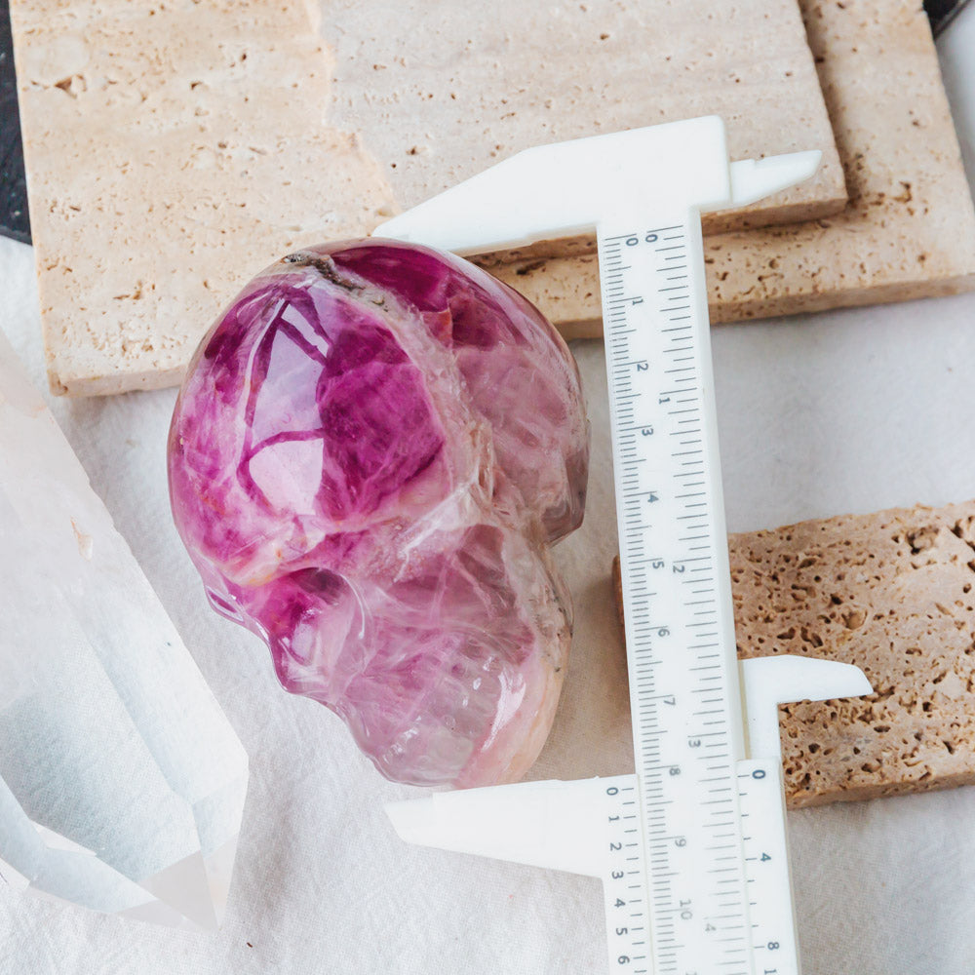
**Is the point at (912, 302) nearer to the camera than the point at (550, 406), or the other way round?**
The point at (550, 406).

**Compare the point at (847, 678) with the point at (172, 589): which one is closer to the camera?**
The point at (847, 678).

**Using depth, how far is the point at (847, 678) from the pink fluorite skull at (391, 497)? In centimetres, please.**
Around 7.5 cm.

